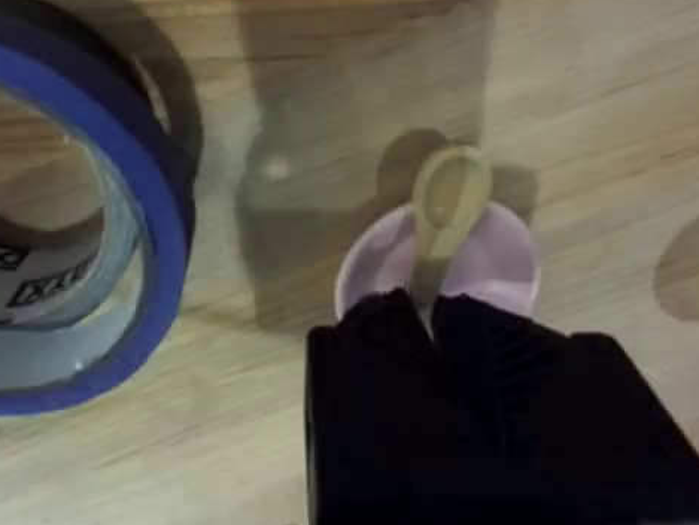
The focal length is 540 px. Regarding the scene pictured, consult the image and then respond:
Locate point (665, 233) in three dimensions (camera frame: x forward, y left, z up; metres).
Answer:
(0.231, -0.126, 0.012)

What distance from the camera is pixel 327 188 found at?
0.647ft

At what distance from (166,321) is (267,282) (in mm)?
84

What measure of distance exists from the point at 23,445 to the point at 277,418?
4.55 inches

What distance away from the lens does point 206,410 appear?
0.784 feet

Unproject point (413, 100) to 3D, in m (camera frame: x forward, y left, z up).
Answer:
(0.187, -0.021, 0.055)

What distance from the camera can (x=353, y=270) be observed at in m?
0.204

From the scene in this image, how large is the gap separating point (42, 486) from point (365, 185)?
0.208m

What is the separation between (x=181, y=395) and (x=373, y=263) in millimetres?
104

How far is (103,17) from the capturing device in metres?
0.158

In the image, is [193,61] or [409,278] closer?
[193,61]

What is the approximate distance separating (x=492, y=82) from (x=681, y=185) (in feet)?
0.298

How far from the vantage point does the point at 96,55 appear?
6.03 inches

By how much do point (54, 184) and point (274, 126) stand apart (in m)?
0.079

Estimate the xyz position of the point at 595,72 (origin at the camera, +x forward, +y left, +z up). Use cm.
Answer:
(19.4, -8.3, 6.5)

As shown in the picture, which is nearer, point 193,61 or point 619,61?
point 193,61

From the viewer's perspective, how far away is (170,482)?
25.7 cm

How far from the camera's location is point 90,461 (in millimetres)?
242

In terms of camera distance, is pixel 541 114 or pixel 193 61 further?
pixel 541 114

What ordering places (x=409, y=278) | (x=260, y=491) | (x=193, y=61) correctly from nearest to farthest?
(x=193, y=61), (x=409, y=278), (x=260, y=491)

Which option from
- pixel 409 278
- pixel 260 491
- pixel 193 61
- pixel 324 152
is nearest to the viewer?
pixel 193 61

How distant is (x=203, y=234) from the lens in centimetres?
19.8

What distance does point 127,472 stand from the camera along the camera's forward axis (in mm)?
249
